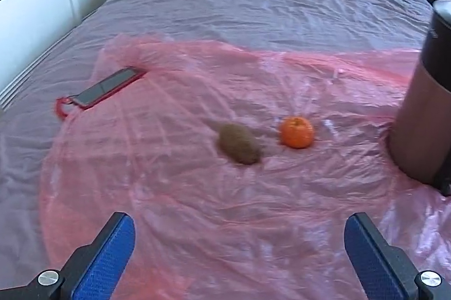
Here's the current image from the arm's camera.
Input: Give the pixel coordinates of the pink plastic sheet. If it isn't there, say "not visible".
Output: (245, 245)
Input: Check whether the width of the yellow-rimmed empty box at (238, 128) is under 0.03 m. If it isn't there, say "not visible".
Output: not visible
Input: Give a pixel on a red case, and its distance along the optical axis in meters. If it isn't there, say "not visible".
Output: (104, 92), 0.560 m
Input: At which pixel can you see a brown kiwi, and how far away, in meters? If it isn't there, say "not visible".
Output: (239, 144), 0.399 m
